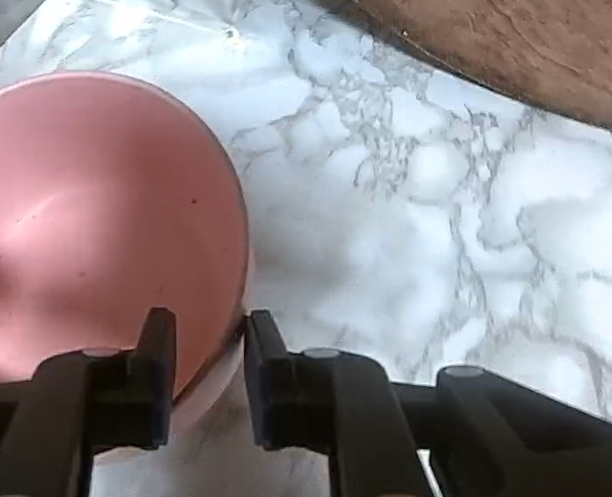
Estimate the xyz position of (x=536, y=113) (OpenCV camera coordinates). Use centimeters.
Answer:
(12.1, -6.6, 32.1)

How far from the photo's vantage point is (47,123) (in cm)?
17.5

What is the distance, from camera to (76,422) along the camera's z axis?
0.078 metres

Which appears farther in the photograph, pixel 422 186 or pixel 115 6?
pixel 115 6

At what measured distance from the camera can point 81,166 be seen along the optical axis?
0.611 feet

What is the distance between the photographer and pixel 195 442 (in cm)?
25.1

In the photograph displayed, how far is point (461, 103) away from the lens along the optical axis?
1.064 ft

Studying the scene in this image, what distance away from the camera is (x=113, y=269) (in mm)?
188

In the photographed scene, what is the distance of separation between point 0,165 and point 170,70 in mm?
177

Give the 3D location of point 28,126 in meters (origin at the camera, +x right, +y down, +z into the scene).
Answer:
(-0.079, -0.034, 0.174)

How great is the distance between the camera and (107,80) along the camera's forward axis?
0.544ft

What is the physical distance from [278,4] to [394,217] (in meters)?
0.149

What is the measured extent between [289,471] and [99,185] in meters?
0.132

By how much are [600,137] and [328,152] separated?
14.5 centimetres

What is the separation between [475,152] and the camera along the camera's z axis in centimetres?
31.1

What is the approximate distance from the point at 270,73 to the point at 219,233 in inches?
7.41

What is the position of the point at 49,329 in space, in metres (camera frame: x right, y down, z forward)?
(-0.075, 0.025, 0.185)

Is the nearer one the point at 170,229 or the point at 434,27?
the point at 170,229

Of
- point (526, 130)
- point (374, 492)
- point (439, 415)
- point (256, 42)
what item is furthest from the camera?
point (256, 42)

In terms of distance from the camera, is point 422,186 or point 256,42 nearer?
point 422,186

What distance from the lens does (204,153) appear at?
0.162m

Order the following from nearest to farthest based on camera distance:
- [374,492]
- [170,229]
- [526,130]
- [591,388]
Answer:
1. [374,492]
2. [170,229]
3. [591,388]
4. [526,130]

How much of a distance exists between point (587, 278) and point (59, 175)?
226 millimetres
